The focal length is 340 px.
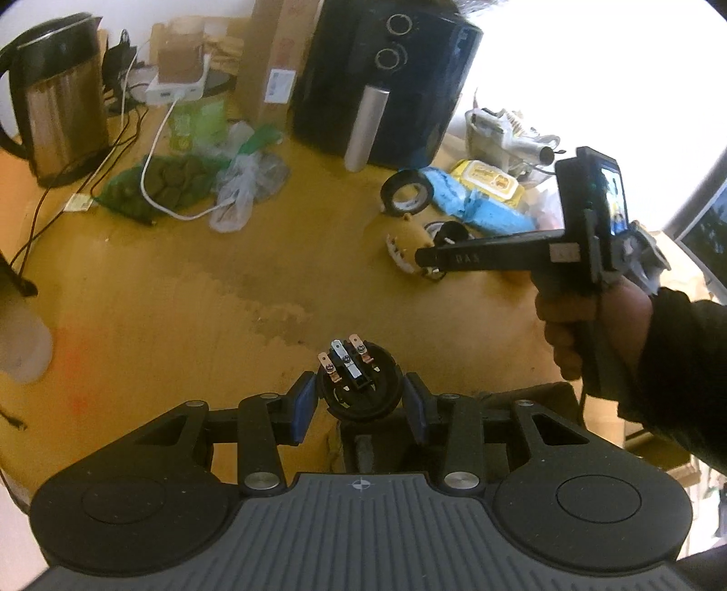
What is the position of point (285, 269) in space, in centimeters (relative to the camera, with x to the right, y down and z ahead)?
(-8.4, -3.8, 37.2)

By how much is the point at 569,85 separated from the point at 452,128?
1.129ft

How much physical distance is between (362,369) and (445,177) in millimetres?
479

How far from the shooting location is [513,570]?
36 millimetres

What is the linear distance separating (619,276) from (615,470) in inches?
7.43

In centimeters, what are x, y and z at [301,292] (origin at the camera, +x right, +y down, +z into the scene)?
(-6.4, -1.1, 36.1)

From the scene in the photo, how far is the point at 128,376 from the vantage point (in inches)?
10.11

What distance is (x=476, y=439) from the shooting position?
7.5cm

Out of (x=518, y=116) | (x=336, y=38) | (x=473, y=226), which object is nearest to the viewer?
(x=336, y=38)

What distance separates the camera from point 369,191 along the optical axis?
19.46 inches

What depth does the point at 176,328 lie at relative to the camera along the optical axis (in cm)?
29.8

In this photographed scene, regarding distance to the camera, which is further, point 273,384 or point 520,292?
point 520,292

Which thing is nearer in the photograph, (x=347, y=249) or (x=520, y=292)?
(x=347, y=249)

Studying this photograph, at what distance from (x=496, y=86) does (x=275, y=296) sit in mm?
740

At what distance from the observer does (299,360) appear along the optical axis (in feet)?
1.038

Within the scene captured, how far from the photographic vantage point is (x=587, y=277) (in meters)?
0.186

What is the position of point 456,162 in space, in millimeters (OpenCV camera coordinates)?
(200, -292, 636)

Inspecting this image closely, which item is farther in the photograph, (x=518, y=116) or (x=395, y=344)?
(x=518, y=116)

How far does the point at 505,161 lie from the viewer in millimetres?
542

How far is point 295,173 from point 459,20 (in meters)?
0.340

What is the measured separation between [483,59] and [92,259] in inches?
34.11

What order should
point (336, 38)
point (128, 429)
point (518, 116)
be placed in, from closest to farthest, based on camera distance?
point (128, 429) < point (336, 38) < point (518, 116)

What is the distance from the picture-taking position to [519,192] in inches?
21.22
